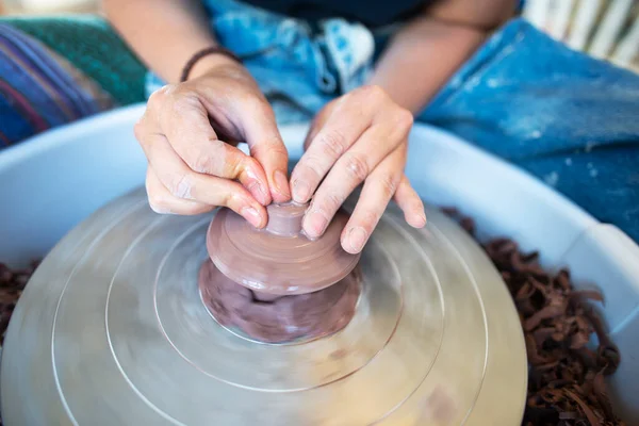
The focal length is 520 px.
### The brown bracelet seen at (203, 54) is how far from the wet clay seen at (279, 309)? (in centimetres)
30.1cm

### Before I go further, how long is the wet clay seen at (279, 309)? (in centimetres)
11.7cm

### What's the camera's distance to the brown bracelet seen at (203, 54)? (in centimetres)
55.2cm

